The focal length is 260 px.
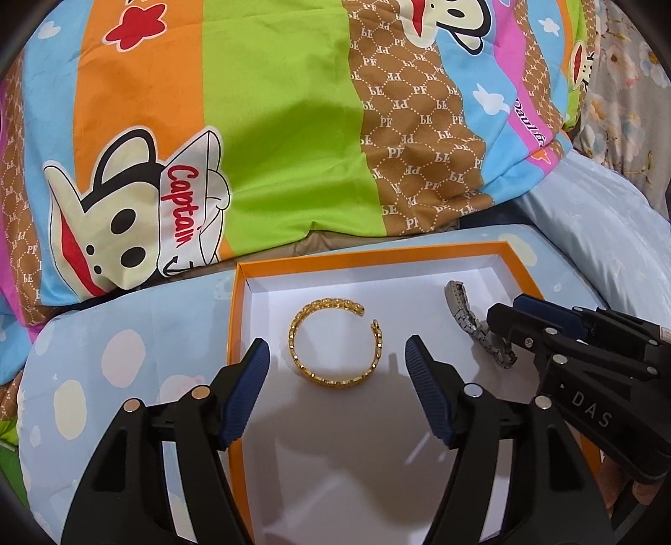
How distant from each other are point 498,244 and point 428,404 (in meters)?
0.162

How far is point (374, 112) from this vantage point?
0.223 metres

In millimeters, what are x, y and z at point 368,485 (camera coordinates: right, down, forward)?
(18, 111, 100)

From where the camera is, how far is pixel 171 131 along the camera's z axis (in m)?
0.162

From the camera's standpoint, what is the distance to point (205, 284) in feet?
0.611

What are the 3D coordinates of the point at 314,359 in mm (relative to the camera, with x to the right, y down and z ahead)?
(-12, 53, 149)

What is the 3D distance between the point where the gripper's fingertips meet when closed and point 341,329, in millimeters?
33

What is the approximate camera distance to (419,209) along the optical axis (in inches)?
10.02

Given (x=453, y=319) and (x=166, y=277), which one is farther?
(x=166, y=277)

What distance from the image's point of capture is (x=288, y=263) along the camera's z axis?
17.1 centimetres

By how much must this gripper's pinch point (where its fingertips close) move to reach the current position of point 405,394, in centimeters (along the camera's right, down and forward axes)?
(4.2, 3.7, 0.5)

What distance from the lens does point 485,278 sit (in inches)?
7.51

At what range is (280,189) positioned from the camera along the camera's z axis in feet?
0.715

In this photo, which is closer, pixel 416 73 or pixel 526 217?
pixel 416 73

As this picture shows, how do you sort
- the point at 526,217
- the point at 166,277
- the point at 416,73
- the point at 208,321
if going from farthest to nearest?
the point at 526,217
the point at 416,73
the point at 166,277
the point at 208,321

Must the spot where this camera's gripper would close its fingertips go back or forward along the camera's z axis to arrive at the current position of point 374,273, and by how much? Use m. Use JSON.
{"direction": "forward", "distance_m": 0.055}

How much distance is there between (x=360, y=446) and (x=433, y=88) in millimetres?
341

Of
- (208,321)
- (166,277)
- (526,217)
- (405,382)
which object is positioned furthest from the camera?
(526,217)

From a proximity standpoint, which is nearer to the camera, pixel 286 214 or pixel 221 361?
pixel 221 361

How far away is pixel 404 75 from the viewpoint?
220 millimetres

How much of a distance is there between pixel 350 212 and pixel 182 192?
15.7 cm

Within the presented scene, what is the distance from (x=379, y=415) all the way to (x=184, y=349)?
0.430 feet

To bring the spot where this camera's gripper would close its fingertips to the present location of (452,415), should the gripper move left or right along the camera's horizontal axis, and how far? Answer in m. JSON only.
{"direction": "right", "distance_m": 0.036}

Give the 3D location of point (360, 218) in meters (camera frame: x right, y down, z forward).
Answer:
(0.023, -0.050, 0.236)

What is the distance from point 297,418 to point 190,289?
0.128 meters

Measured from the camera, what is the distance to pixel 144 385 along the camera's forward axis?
126mm
